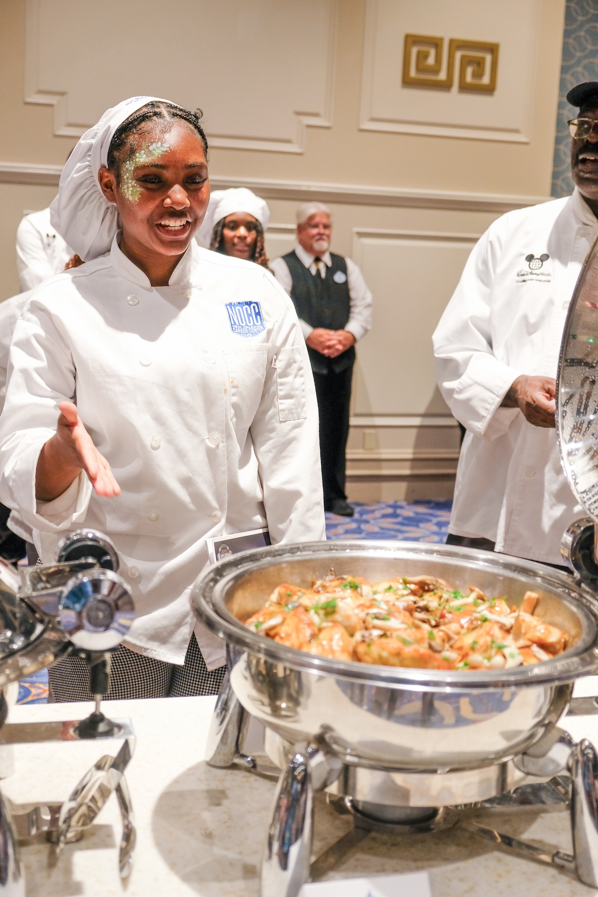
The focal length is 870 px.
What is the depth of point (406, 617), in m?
0.860
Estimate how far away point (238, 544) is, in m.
1.312
